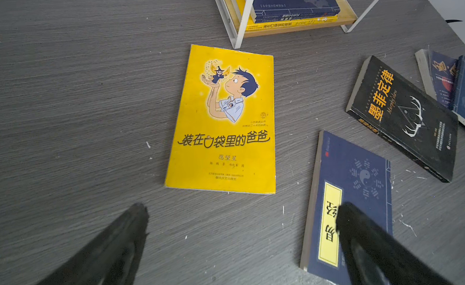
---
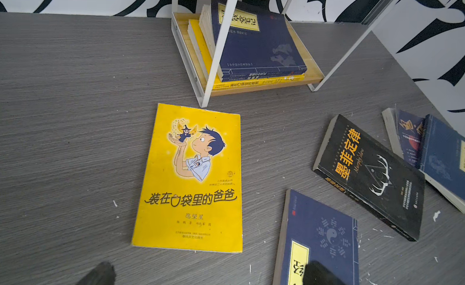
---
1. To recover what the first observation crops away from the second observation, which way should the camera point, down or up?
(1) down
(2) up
2
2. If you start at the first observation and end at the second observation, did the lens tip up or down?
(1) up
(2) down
1
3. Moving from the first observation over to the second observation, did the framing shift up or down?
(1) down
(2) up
2
